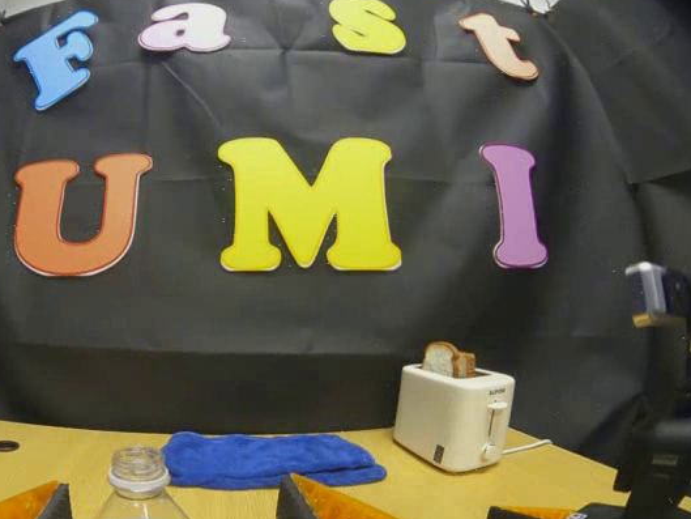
Q1. What distance is the point at (x=152, y=368) from the camera at in cm?
A1. 64.4

Q2. the point at (x=248, y=420) further than 50 cm from cam
Reply YES or NO.
A2. YES

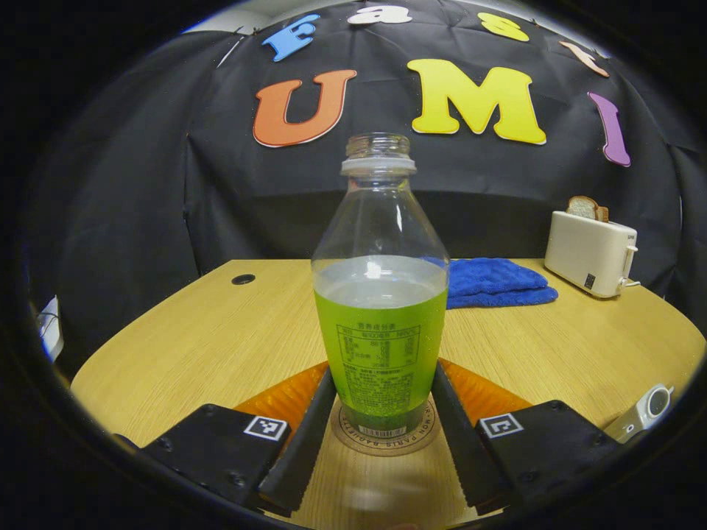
Q3. What distance is the round coaster seen at (x=387, y=442) from the camera at in cm?
A3. 11.7

Q4. the point at (x=237, y=263) further than 90 cm from cam
Reply YES or NO.
A4. NO

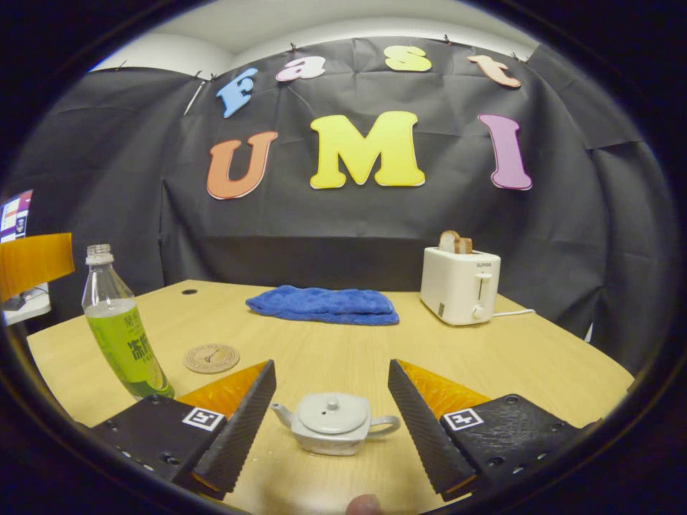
Q5. What distance is the white toaster seen at (x=459, y=285) from the camera at in cm?
A5. 40.8

Q6. the point at (x=208, y=297) further than 100 cm from cam
Reply YES or NO.
A6. NO

